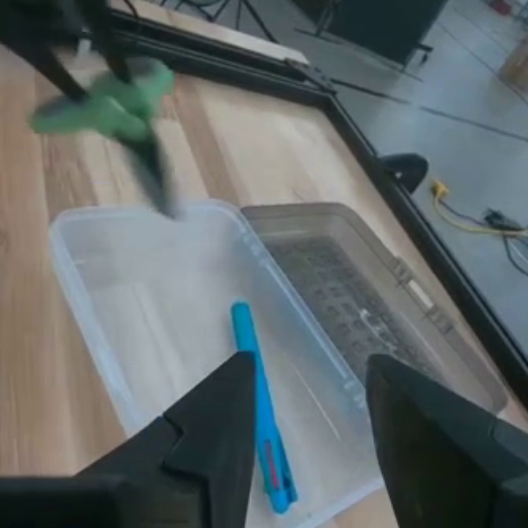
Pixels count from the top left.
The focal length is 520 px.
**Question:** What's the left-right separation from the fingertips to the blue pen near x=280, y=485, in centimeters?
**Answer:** left by 0.4 centimetres

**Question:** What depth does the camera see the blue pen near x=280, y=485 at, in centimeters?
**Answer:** approx. 26.3 centimetres

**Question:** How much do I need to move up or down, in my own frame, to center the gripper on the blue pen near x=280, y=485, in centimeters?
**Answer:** down by 13.3 centimetres

